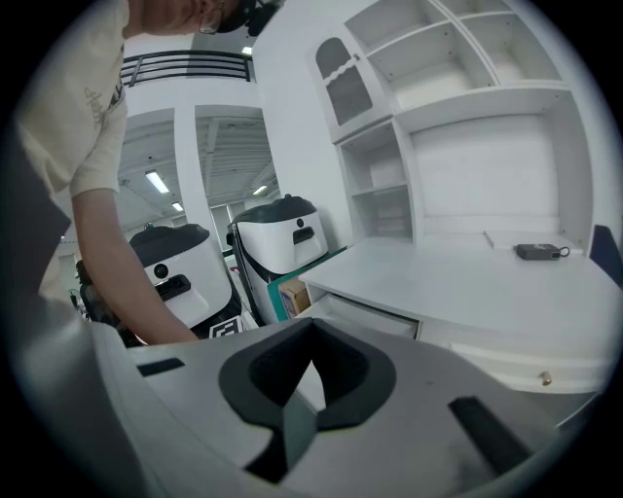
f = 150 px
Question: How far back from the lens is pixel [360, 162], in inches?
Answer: About 28.4 inches.

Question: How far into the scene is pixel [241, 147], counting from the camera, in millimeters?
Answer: The camera is 2510 millimeters from pixel [241, 147].

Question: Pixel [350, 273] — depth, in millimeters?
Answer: Maybe 448 millimeters.

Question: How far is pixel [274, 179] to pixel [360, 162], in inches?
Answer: roughly 174.9 inches

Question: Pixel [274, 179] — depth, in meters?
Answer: About 4.536 meters.

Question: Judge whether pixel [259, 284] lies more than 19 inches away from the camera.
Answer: Yes

